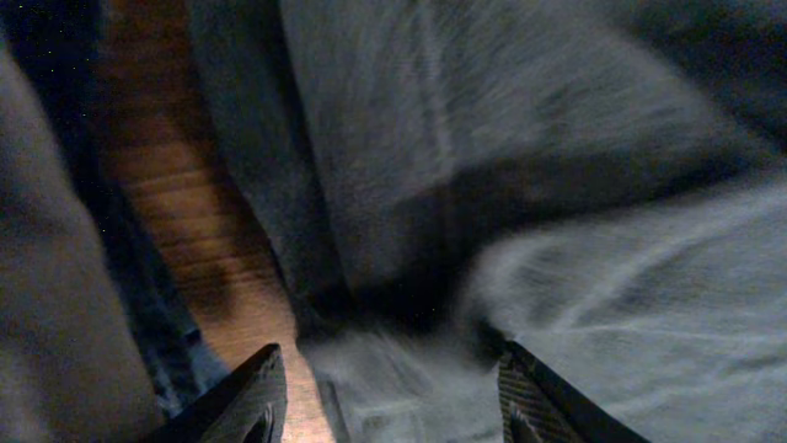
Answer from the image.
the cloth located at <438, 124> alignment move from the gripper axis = Right 1.0 cm; up 5.3 cm
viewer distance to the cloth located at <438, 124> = 8.7 cm
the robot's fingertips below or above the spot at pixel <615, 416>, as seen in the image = Above
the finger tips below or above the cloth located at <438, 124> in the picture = Below
